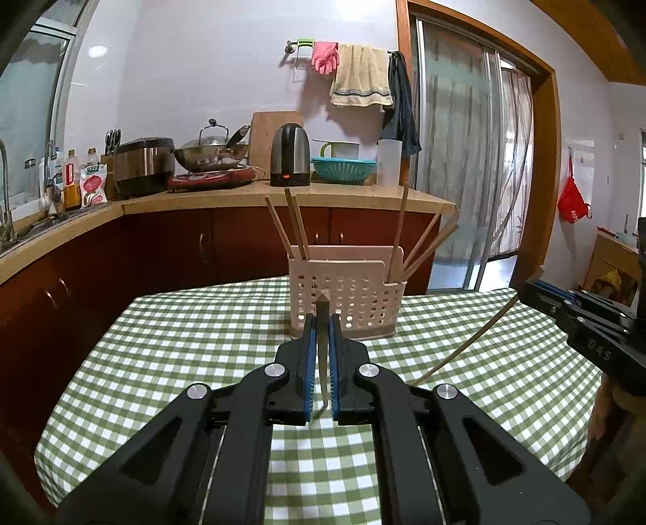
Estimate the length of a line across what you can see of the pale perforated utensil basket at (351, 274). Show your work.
True span ≈ 17.6 cm
Edge pixels: (290, 292), (403, 292)
Span in the image = 403 - 290 = 113 px
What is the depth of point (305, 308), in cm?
37.0
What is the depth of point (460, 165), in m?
1.45
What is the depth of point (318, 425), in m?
0.25
